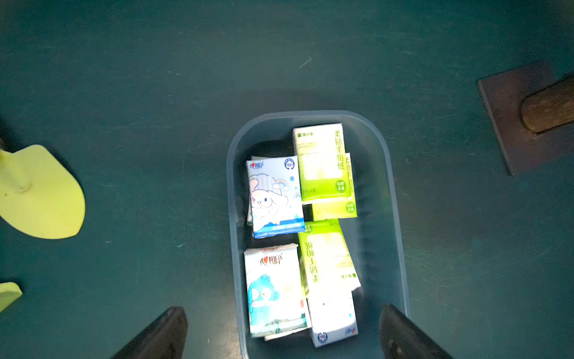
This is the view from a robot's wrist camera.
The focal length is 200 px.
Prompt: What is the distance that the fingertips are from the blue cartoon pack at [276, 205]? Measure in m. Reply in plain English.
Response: 0.116 meters, roughly.

